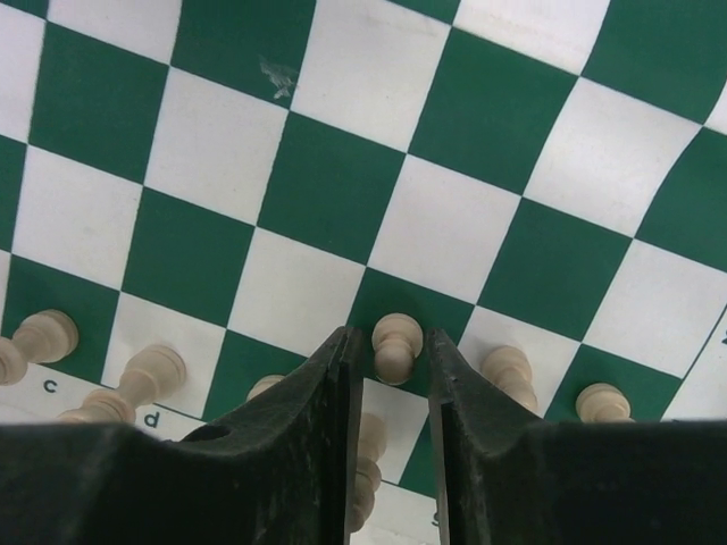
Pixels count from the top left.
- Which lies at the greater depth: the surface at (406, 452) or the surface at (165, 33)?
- the surface at (406, 452)
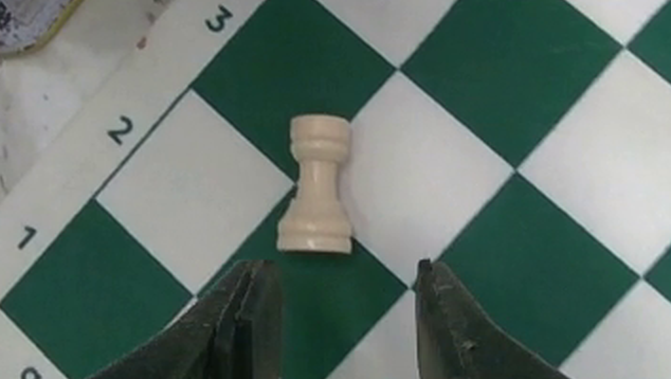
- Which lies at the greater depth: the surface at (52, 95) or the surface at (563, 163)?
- the surface at (52, 95)
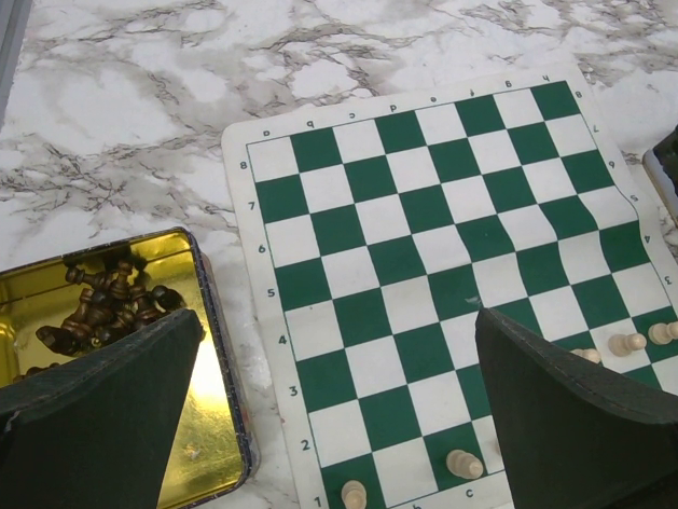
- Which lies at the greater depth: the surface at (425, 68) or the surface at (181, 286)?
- the surface at (425, 68)
